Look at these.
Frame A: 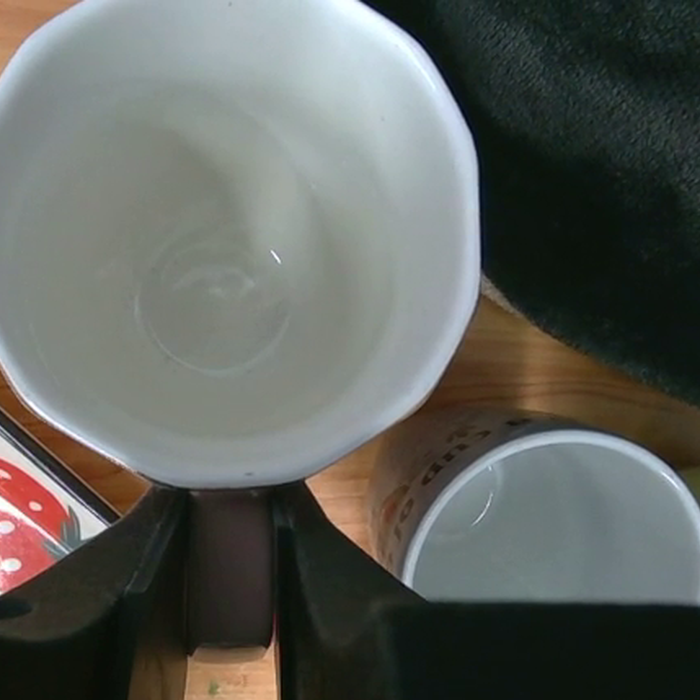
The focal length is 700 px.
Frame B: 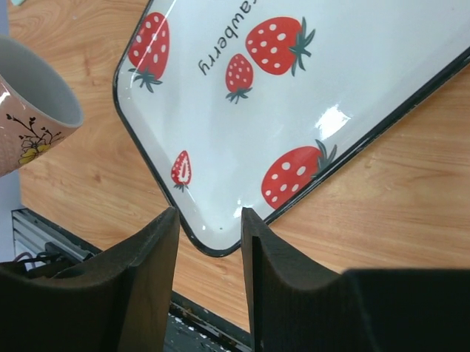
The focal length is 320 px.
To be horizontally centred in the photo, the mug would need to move right.
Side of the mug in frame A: left.
